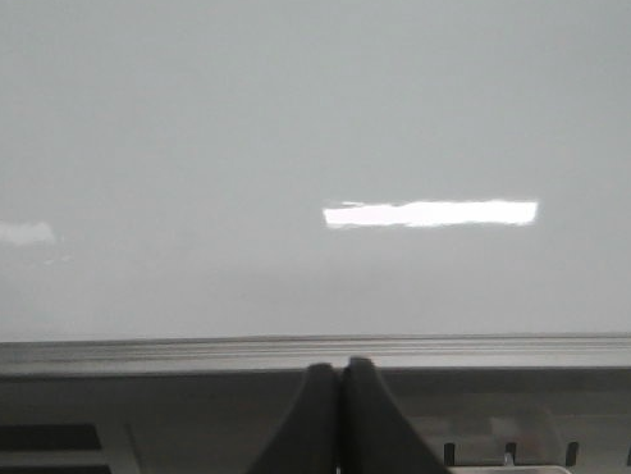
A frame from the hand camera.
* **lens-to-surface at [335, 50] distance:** 0.32 meters
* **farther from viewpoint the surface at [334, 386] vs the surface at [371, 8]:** the surface at [371, 8]
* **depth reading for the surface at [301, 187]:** 0.33 meters
